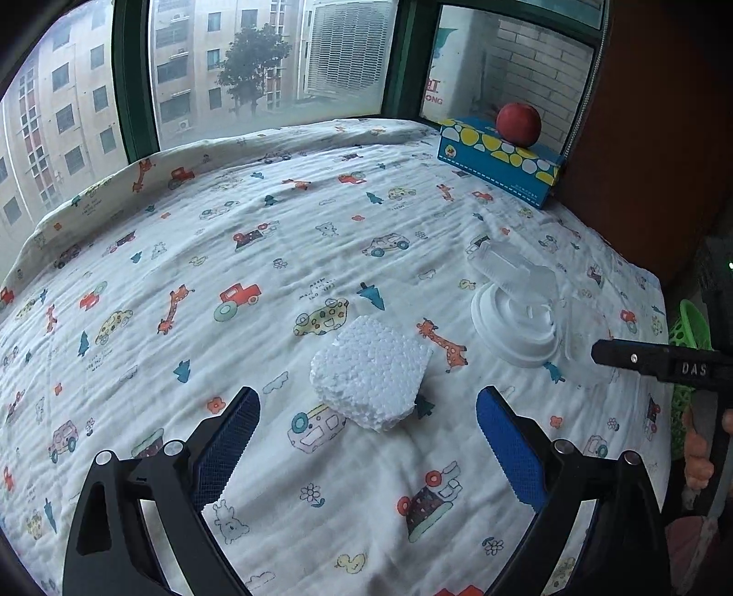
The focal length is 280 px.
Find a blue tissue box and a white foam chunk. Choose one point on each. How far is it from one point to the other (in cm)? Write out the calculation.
Blue tissue box: pixel (499, 161), depth ≈ 39.2 cm
White foam chunk: pixel (373, 378), depth ≈ 16.0 cm
Gap across the image ≈ 36.9 cm
Depth gap = 39.2 - 16.0 = 23.2 cm
Total distance = √(gap across the image² + depth gap²) = √(36.9² + 23.2²) = 43.6 cm
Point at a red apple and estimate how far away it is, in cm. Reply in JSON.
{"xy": [517, 124], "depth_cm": 34.0}
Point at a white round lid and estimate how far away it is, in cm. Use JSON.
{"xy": [517, 323], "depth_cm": 21.5}
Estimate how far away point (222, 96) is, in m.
0.328
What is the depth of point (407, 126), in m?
0.545
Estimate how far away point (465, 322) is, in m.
0.231
